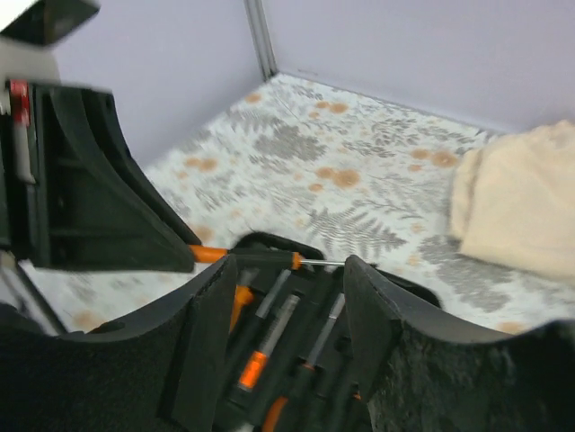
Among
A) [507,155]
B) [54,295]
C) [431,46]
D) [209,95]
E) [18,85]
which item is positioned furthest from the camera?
[209,95]

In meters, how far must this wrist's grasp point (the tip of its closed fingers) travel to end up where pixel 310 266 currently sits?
0.335

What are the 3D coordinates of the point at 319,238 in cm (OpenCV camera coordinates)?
(4.4, 2.7, 53.8)

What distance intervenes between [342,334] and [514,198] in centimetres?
29.9

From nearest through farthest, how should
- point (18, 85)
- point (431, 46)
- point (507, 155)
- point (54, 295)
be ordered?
point (18, 85)
point (507, 155)
point (54, 295)
point (431, 46)

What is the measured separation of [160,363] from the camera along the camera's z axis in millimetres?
66

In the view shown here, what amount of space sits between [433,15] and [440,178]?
10.76 inches

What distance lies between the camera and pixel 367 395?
0.106m

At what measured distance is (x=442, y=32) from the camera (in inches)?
23.20

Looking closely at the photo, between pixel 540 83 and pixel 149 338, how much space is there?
67.9 centimetres

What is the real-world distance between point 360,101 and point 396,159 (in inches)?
8.10

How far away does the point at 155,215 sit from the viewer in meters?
0.207

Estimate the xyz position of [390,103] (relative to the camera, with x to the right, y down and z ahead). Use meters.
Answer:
(0.209, -0.245, 0.734)

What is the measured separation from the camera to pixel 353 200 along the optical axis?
576 mm

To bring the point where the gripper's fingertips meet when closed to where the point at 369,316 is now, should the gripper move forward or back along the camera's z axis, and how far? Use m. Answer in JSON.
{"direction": "back", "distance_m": 0.048}

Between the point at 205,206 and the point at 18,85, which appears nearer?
the point at 18,85

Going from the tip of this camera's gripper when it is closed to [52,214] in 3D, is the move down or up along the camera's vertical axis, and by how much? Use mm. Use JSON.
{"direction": "up", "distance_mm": 21}

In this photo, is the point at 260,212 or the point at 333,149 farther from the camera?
the point at 333,149

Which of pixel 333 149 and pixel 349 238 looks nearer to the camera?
pixel 349 238

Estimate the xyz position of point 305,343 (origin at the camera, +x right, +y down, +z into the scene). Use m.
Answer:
(0.017, 0.144, 0.412)

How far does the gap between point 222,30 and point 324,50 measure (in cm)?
23.6

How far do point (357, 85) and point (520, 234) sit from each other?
48.9cm

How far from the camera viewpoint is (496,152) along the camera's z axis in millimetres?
525

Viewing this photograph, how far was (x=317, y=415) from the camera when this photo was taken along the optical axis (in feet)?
1.197

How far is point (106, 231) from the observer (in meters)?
0.199

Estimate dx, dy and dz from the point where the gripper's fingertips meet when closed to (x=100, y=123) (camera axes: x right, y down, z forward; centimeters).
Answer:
(-11.2, -7.5, 5.7)

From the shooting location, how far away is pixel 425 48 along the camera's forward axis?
0.627 meters
